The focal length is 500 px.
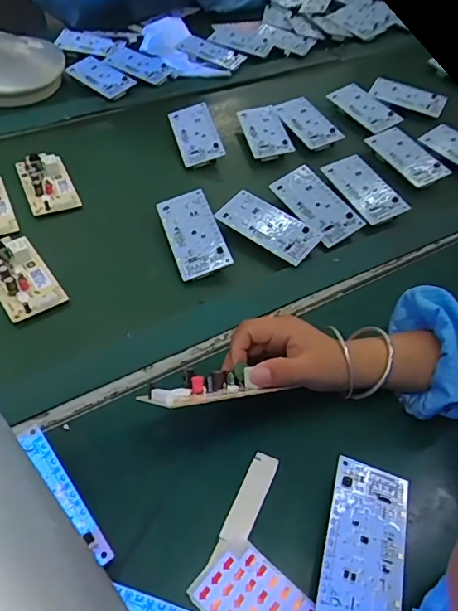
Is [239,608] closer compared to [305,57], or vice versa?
[239,608]

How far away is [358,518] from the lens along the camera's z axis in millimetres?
351

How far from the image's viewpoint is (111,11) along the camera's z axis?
3.075ft

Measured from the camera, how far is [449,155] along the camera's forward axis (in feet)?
2.306

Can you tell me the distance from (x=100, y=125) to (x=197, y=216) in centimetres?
24.4

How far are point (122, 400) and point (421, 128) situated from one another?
615mm

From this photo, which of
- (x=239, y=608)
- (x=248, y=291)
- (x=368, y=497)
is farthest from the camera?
(x=248, y=291)

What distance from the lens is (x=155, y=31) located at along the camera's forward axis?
851 millimetres

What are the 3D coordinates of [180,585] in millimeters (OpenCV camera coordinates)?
(-32, 187, 331)

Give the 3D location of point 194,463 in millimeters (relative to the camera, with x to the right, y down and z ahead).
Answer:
(-27, 123, 386)

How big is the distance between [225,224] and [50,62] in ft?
1.429

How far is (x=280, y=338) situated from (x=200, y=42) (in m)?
0.658

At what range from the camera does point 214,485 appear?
37.8 centimetres

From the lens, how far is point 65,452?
386 millimetres

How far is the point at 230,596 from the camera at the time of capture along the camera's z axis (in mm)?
329

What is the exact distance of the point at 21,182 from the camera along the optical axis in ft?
1.961

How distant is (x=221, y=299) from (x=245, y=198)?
5.61 inches

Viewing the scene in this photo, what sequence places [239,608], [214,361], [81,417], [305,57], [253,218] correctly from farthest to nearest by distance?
[305,57]
[253,218]
[214,361]
[81,417]
[239,608]

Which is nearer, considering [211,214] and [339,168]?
[211,214]

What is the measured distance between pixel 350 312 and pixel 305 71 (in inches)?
24.16

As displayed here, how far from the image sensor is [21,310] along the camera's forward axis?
463mm

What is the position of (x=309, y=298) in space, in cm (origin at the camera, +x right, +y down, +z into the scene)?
(8.2, -0.8, 50.6)
